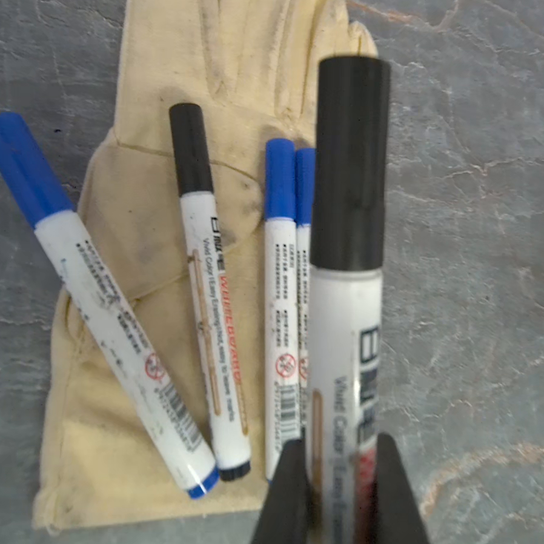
Would turning the camera right swing it away from or toward the blue cap @ (8, 139)?

Away from

Printed on a clear overhead transparency and flipped over, which side of the black cap @ (347, 245) would the blue cap @ (8, 139) show up on, left or right?

Right

To reach the cream glove starting at the black cap @ (347, 245), which would be the wrong way to move in the image, right or left?

Right

To get the black cap @ (347, 245) sharp after focusing on the cream glove, would the focus have to move closer in?

Yes

